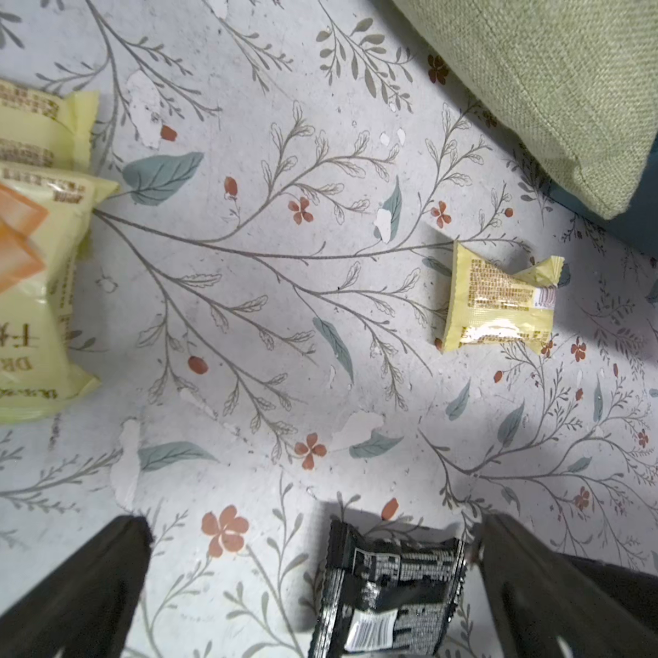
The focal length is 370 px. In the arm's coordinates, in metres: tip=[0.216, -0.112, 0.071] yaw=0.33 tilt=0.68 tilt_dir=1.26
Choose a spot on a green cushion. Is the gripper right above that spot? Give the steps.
Green cushion: pixel (569, 67)
Going straight down, the gripper lands at: (255, 463)
Error right in the picture ≈ 0.111 m
Error up in the picture ≈ 0.151 m
Picture right, in the arm's axes = (cos(yaw), sin(yaw)) = (cos(0.33), sin(0.33)) = (0.946, 0.324)
Picture up, in the arm's axes = (-sin(yaw), cos(yaw)) = (-0.324, 0.946)
Move = error right × picture right + error up × picture up = 0.111 × (0.946, 0.324) + 0.151 × (-0.324, 0.946) = (0.056, 0.179) m
Goal = tip + move = (0.216, -0.112) + (0.056, 0.179) = (0.272, 0.067) m
Length of the move = √(0.056² + 0.179²) = 0.188 m
Lined up (within 0.02 m)? 0.188 ≥ 0.02, so no
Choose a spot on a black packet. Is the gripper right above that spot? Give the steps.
Black packet: pixel (390, 581)
Going straight down, the gripper lands at: (255, 463)
Error right in the picture ≈ 0.057 m
Error up in the picture ≈ -0.051 m
Picture right, in the arm's axes = (cos(yaw), sin(yaw)) = (cos(0.33), sin(0.33)) = (0.946, 0.324)
Picture up, in the arm's axes = (-sin(yaw), cos(yaw)) = (-0.324, 0.946)
Move = error right × picture right + error up × picture up = 0.057 × (0.946, 0.324) + (-0.051) × (-0.324, 0.946) = (0.070, -0.030) m
Goal = tip + move = (0.216, -0.112) + (0.070, -0.030) = (0.286, -0.142) m
Length of the move = √(0.070² + (-0.030)²) = 0.076 m
Lined up (within 0.02 m)? 0.076 ≥ 0.02, so no
